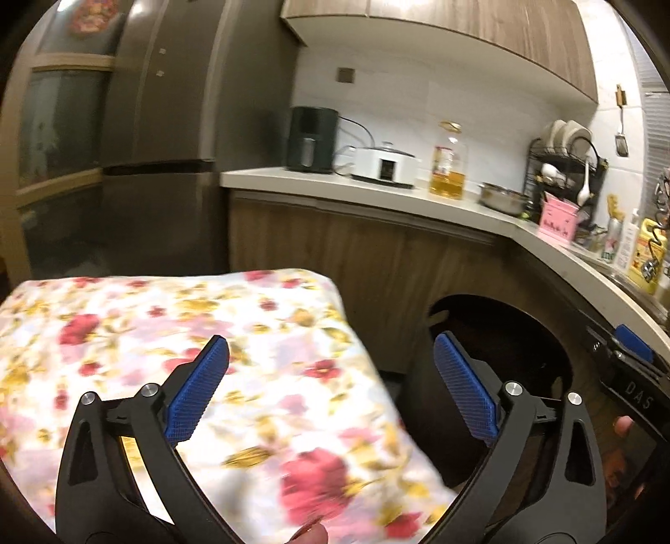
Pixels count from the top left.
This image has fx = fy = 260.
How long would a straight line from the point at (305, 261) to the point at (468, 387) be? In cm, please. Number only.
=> 79.0
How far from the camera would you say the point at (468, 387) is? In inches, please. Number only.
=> 3.0
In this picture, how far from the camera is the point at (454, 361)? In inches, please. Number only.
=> 3.6
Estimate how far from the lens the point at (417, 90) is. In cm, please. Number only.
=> 100.1
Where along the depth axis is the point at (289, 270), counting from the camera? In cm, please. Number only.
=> 50.5
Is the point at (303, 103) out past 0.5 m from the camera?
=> yep
